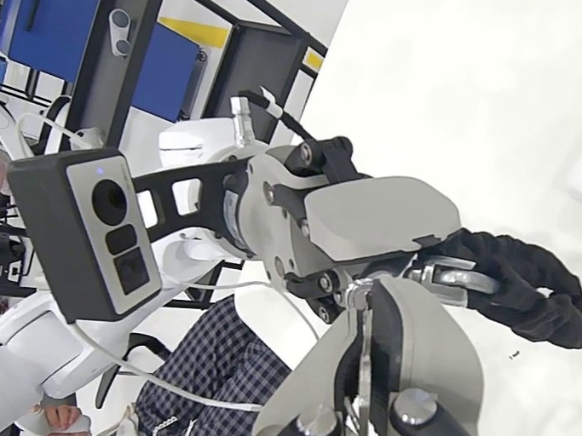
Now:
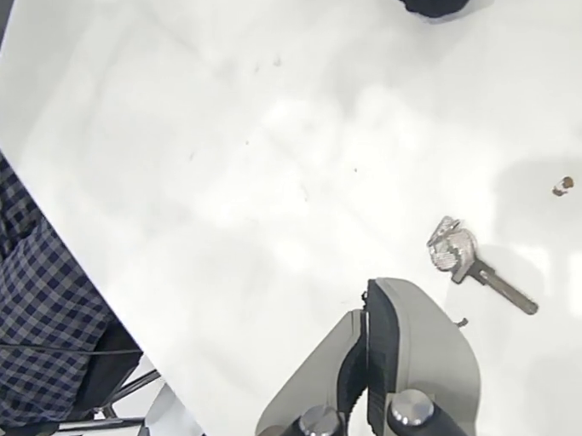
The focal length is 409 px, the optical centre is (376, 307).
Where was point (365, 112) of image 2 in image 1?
hidden
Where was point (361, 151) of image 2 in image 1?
hidden
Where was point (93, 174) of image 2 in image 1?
[307, 321]
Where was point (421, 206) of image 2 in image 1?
hidden
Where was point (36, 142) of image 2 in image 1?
[268, 310]
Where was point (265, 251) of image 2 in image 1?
hidden
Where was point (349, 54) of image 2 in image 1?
hidden
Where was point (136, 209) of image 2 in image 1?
hidden
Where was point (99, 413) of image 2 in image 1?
out of view
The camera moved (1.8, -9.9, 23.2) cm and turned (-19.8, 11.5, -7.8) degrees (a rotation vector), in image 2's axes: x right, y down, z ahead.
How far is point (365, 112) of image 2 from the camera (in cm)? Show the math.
Match in image 1: hidden, so can't triangulate
Depth by eye ≈ 21.8 cm
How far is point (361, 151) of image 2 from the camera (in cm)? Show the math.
Match in image 1: hidden, so can't triangulate
Depth by eye ≈ 22.3 cm
